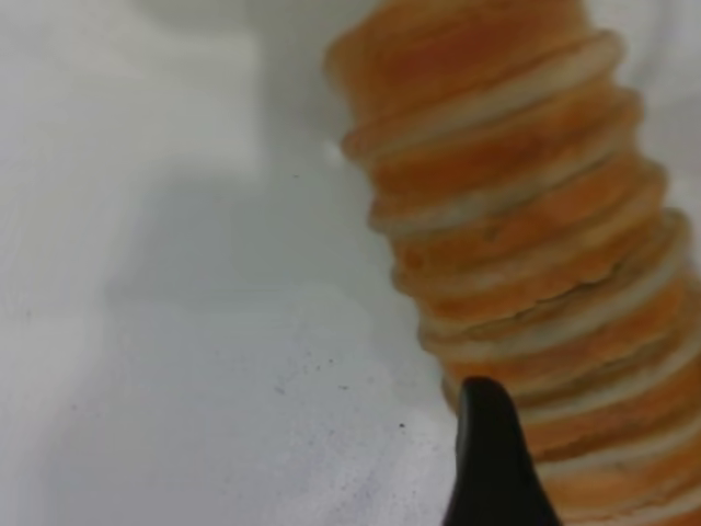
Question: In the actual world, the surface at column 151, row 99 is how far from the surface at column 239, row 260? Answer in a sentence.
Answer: The real-world distance between the surface at column 151, row 99 and the surface at column 239, row 260 is approximately 37 millimetres.

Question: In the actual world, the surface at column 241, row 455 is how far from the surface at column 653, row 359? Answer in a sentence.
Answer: The real-world distance between the surface at column 241, row 455 and the surface at column 653, row 359 is approximately 91 millimetres.

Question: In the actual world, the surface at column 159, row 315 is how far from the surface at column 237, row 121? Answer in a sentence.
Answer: The real-world distance between the surface at column 159, row 315 and the surface at column 237, row 121 is approximately 45 millimetres.

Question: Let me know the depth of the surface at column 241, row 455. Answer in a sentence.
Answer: The camera is separated from the surface at column 241, row 455 by 155 millimetres.

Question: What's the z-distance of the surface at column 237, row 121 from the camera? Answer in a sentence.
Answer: In camera coordinates, the surface at column 237, row 121 has a depth of 140 millimetres.

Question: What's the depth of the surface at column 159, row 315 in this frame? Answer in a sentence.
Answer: The distance between the camera and the surface at column 159, row 315 comes out to 145 millimetres.

